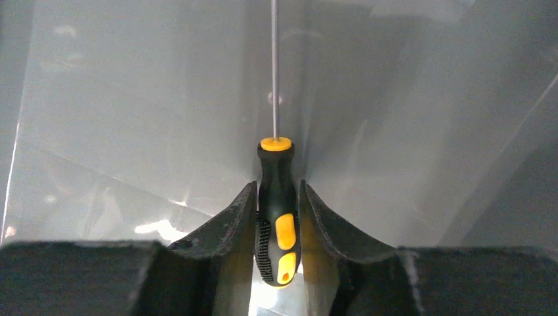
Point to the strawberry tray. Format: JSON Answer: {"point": null}
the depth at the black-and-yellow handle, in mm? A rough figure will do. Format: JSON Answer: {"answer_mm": 134}
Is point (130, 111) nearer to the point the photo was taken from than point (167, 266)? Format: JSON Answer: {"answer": false}
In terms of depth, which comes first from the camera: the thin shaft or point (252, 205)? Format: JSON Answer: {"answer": "point (252, 205)"}
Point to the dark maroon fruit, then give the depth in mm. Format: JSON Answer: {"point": null, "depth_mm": null}
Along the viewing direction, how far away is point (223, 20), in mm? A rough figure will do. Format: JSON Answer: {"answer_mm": 136}
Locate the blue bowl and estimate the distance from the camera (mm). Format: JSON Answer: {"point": null, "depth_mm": null}
